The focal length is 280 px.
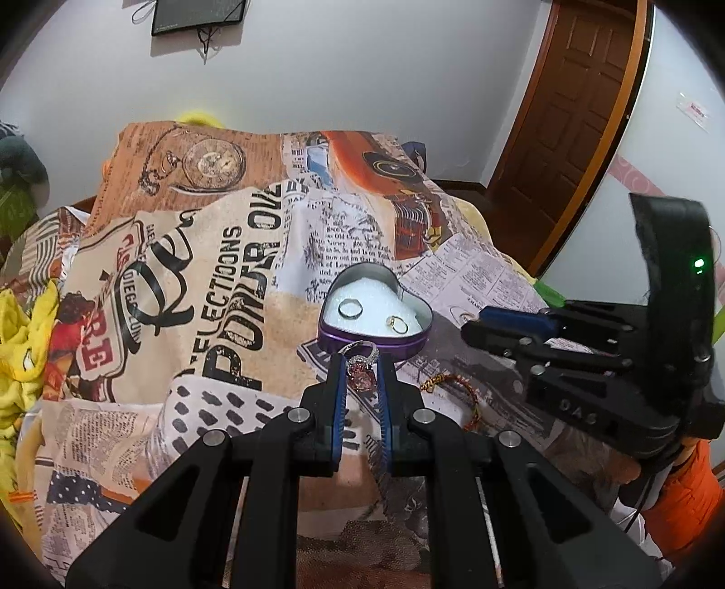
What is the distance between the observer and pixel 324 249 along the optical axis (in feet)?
1.04

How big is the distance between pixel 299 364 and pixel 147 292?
0.18 meters

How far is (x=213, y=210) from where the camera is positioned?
0.969 feet

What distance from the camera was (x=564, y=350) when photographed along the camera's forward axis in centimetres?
11.4

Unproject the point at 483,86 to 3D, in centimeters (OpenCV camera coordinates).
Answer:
(80.6, -138.1, 136.3)

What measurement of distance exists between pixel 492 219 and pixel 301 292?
6.457ft

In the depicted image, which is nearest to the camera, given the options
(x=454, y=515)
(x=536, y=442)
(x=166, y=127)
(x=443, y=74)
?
(x=454, y=515)

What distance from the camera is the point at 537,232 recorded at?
5.473 feet

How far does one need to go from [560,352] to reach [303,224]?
0.918 ft

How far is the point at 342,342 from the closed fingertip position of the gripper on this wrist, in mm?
93

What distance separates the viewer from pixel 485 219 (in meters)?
1.84

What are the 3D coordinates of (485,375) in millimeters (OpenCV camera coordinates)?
(111, 76, 229)

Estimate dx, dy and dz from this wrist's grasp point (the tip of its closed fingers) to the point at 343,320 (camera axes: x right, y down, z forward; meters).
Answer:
(-0.017, -0.010, 0.112)

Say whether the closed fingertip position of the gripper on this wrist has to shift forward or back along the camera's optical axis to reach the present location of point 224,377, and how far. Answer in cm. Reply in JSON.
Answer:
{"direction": "forward", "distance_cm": 2.8}

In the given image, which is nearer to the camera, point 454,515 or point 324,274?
point 454,515

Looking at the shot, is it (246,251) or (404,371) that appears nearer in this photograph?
(404,371)

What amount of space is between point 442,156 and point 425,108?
16.42 inches

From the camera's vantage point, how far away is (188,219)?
0.27 meters

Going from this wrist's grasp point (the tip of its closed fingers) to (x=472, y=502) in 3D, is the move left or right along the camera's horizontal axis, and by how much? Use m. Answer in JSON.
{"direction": "right", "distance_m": 0.024}

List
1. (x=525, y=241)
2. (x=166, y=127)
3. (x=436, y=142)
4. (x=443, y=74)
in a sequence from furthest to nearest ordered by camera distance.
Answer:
(x=525, y=241) → (x=436, y=142) → (x=443, y=74) → (x=166, y=127)

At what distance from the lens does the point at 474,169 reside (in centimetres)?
195.5

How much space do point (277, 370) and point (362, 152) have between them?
2.056ft

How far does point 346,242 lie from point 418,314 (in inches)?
5.07

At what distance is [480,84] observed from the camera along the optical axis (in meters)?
1.35

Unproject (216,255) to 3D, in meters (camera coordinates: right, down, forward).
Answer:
(-0.163, -0.040, 0.277)

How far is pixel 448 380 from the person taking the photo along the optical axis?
226 millimetres

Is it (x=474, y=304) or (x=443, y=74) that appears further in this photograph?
(x=443, y=74)
